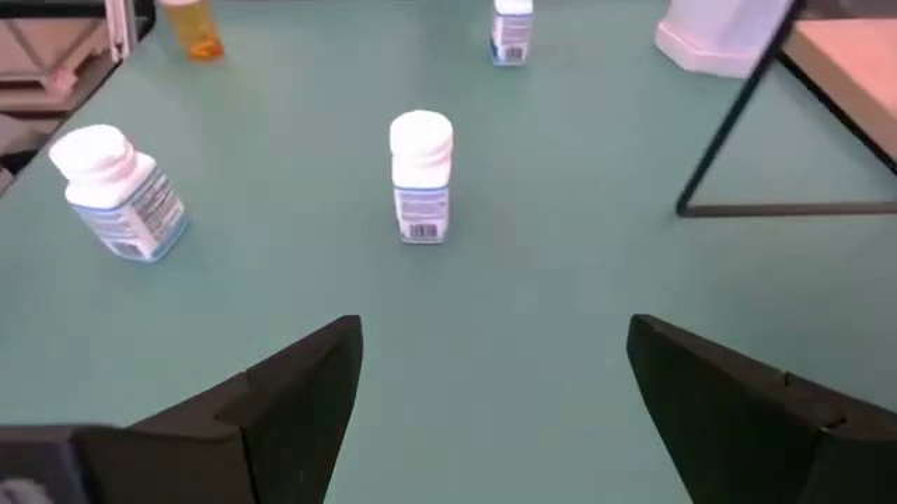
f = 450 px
To tow the white bottle @ (421, 177) over to the black shelf leg @ (728, 128), which way should the robot drag it, left or right? Right
Suppose I flip the picture like a mirror. Where does the black shelf leg @ (728, 128) land relative to the white bottle @ (421, 177): right or left? Left
